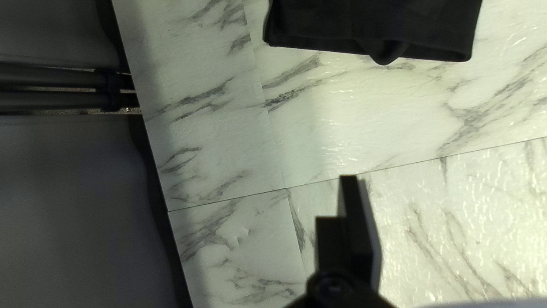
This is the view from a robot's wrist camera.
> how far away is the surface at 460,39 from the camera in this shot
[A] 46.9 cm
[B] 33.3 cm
[A]
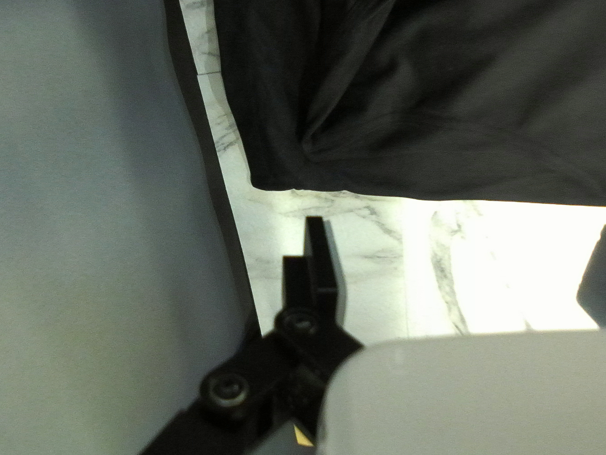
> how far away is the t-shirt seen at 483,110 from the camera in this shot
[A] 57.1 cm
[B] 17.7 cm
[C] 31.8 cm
[C]
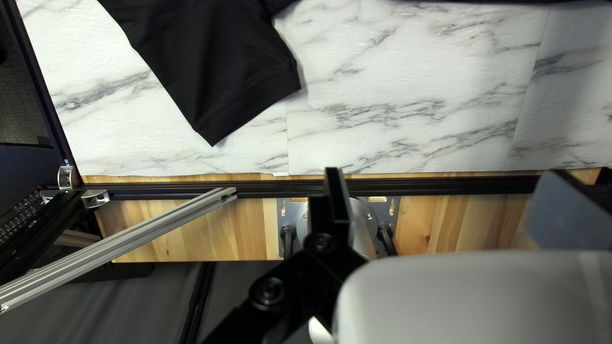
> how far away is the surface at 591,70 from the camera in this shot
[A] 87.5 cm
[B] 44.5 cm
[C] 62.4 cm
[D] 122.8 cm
[B]
